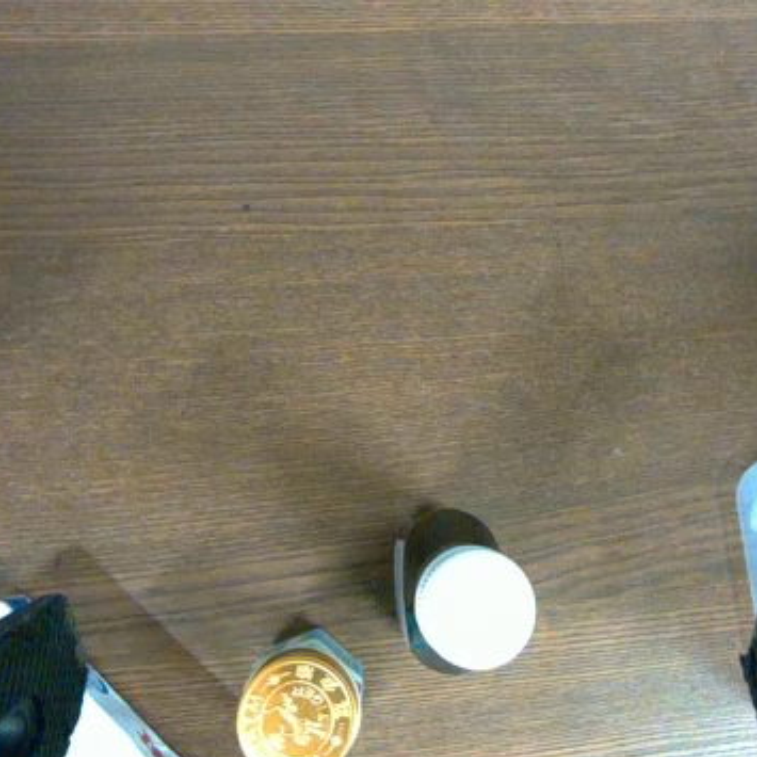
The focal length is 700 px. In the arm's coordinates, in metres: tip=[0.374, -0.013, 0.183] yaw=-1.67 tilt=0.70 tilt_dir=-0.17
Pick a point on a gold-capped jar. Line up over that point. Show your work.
Gold-capped jar: pixel (299, 717)
Going straight down, the gripper lands at: (388, 579)
Gap right in the image ≈ -0.028 m
Gap up in the image ≈ -0.042 m
Image right, in the arm's axes = (cos(yaw), sin(yaw)) = (cos(-1.67), sin(-1.67)) = (-0.099, -0.995)
Image up, in the arm's axes = (-sin(yaw), cos(yaw)) = (0.995, -0.099)
Move = gap right · image right + gap up · image up = -0.028 · (-0.099, -0.995) + (-0.042) · (0.995, -0.099) = (-0.039, 0.032) m
Target = tip + move = (0.374, -0.013) + (-0.039, 0.032) = (0.335, 0.019) m
Distance to move = √((-0.039)² + 0.032²) = 0.050 m
Already lined up (within 0.02 m)? 0.050 ≥ 0.02, so no
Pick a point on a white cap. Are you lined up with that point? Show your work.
White cap: pixel (474, 593)
Going straight down, the gripper lands at: (388, 579)
Gap right in the image ≈ 0.020 m
Gap up in the image ≈ 0.000 m
Image right, in the arm's axes = (cos(yaw), sin(yaw)) = (cos(-1.67), sin(-1.67)) = (-0.099, -0.995)
Image up, in the arm's axes = (-sin(yaw), cos(yaw)) = (0.995, -0.099)
Move = gap right · image right + gap up · image up = 0.020 · (-0.099, -0.995) + 0.000 · (0.995, -0.099) = (-0.002, -0.020) m
Target = tip + move = (0.374, -0.013) + (-0.002, -0.020) = (0.372, -0.033) m
Distance to move = √((-0.002)² + (-0.020)²) = 0.02010 m
Lined up (within 0.02 m)? 0.02010 ≥ 0.02, so no
